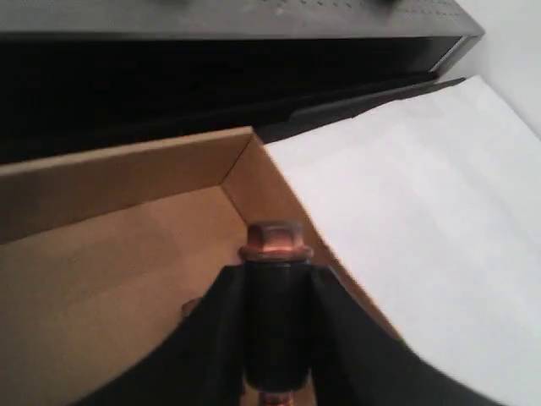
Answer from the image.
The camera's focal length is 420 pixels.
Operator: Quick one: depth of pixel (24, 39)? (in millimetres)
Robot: Roughly 175 mm
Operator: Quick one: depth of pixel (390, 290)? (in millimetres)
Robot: Roughly 273 mm
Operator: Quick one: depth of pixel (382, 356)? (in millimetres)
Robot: Roughly 73 mm
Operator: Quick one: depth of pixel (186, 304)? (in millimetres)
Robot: Roughly 197 mm
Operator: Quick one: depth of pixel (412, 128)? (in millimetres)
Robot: Roughly 425 mm
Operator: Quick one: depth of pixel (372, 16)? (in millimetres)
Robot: Roughly 400 mm
